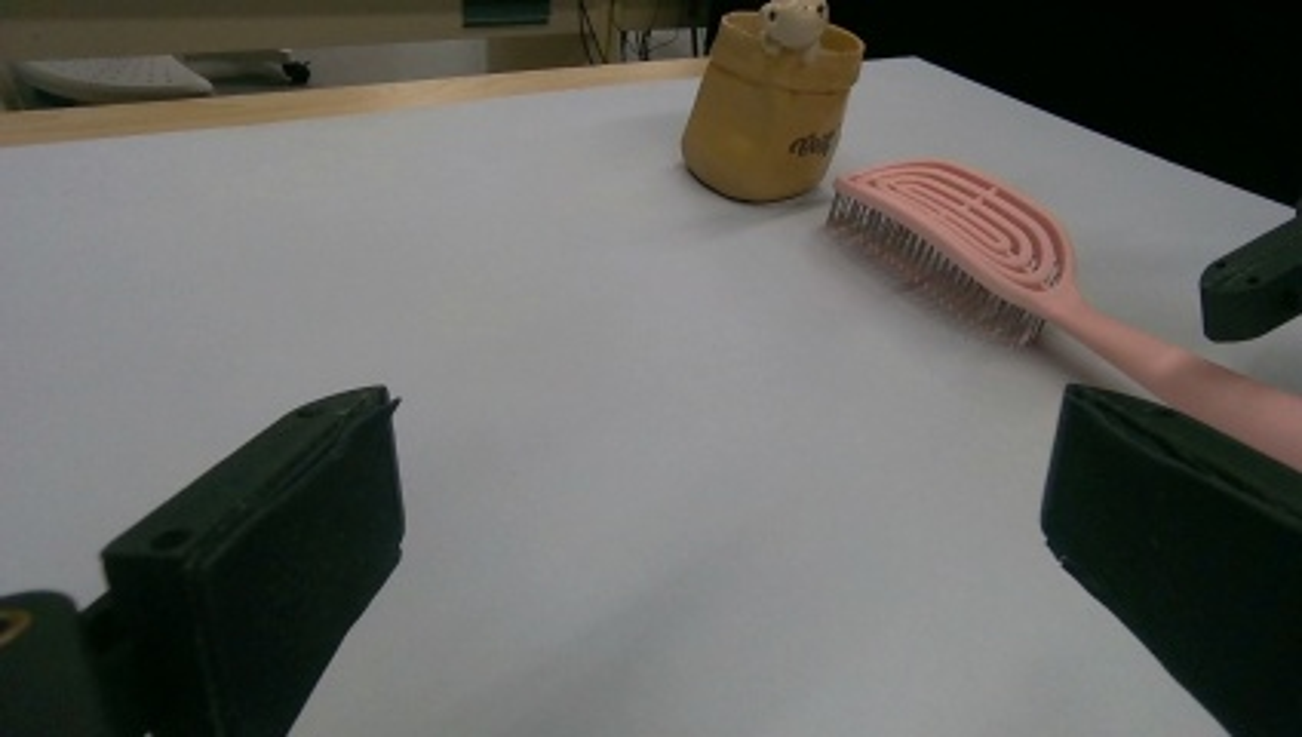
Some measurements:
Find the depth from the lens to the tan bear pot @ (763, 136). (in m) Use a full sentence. The camera is separated from the tan bear pot @ (763, 136) by 0.328 m.
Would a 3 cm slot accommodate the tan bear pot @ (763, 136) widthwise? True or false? False
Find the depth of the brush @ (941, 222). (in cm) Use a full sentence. The brush @ (941, 222) lies at roughly 29.1 cm from the camera.
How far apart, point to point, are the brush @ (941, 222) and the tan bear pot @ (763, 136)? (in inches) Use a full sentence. A string stretched from the brush @ (941, 222) to the tan bear pot @ (763, 136) would measure 3.7 in.
